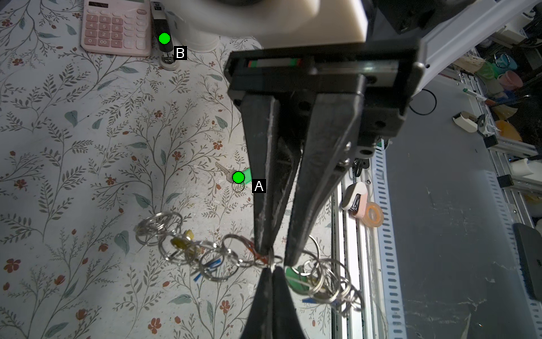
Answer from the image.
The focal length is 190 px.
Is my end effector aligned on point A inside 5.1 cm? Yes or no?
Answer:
No.
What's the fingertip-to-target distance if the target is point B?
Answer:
44.2 cm.
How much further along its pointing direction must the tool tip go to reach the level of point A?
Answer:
25.9 cm.
